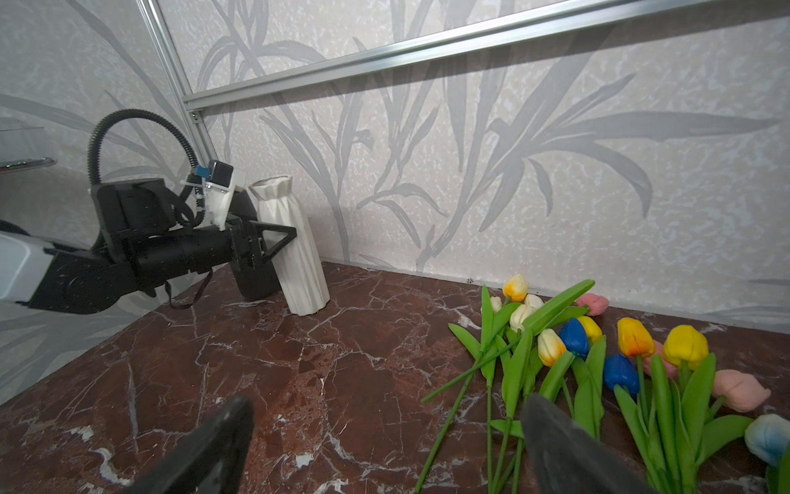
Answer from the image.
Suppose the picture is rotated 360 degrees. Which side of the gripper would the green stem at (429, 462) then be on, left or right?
Right
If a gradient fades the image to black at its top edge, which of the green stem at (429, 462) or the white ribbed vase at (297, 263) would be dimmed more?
The white ribbed vase
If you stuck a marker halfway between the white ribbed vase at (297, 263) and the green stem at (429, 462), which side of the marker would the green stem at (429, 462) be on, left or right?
Right
